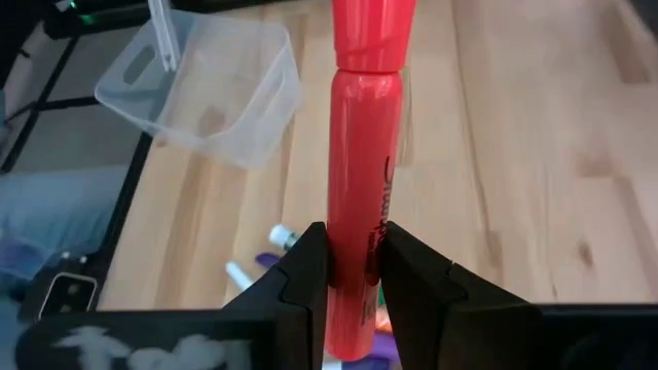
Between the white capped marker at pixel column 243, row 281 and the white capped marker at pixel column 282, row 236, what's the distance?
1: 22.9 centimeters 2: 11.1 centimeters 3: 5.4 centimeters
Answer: 3
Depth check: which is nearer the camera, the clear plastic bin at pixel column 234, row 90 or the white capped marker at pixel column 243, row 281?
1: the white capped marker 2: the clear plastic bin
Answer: 1
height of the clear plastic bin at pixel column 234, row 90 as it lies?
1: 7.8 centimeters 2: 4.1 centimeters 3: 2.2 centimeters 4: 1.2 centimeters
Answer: 1
